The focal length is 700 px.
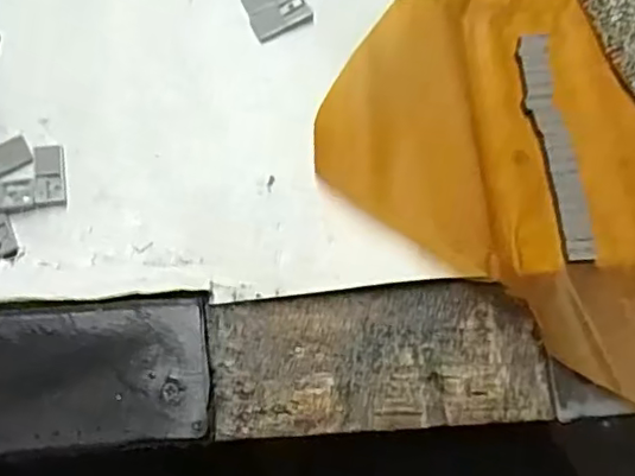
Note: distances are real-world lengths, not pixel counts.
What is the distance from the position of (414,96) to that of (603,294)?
0.114 meters

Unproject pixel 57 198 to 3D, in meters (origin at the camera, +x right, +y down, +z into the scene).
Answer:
(-0.117, -0.017, 0.301)

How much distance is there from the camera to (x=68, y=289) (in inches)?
11.26

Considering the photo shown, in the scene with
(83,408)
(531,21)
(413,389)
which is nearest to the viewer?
(83,408)

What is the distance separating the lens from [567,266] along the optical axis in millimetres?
310

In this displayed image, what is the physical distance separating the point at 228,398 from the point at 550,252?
0.151 m

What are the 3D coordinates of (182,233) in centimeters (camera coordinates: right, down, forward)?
(-6.1, -0.2, 30.3)

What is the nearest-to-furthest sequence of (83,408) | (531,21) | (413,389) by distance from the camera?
1. (83,408)
2. (413,389)
3. (531,21)

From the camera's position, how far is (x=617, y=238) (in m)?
0.319

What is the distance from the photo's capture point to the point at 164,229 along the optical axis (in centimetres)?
30.3

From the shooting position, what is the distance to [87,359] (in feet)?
0.899

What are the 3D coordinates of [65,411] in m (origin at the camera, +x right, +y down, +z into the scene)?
(-0.101, 0.070, 0.268)

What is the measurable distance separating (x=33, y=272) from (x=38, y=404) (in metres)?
0.058

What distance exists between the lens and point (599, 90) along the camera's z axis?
33.7 centimetres

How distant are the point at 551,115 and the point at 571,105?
0.016m

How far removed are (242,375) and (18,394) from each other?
0.300 feet

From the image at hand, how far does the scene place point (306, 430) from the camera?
0.288m

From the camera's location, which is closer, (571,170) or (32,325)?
(32,325)

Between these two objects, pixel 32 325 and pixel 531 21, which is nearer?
pixel 32 325

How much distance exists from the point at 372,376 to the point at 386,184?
0.264 ft

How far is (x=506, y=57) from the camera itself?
33.7 cm

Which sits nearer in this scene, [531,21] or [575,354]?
[575,354]

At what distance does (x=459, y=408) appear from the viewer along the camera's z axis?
297mm
